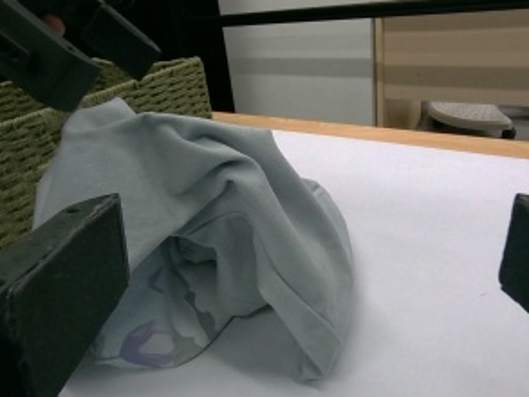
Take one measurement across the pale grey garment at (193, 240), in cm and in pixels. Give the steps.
Physical size: about 15.0 cm
Endpoints: (186, 359), (202, 119)
Apparent size = sqrt((202 - 186)^2 + (359 - 119)^2) = 241 px
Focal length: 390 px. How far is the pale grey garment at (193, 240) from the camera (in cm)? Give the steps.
Depth = focal length * physical size / apparent size = 390 * 15.0 / 241 = 24.3 cm
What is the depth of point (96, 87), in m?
0.68
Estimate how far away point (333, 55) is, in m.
1.61
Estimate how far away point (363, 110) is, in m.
1.66
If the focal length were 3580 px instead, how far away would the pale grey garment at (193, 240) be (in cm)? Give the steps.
Depth = focal length * physical size / apparent size = 3580 * 15.0 / 241 = 222.8 cm
